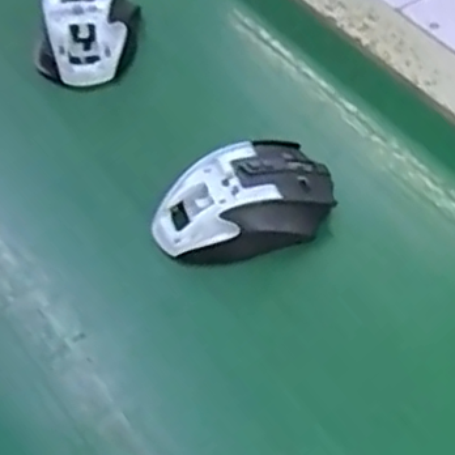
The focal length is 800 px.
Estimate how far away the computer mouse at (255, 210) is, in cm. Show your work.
Edges: (151, 227), (331, 175)
True span: about 11.9 cm
Span in pixels = sqrt((331 - 151)^2 + (227 - 175)^2) = 187 px
Distance from the camera = focal length * true span / span in pixels = 800 * 11.9 / 187 = 50.9 cm
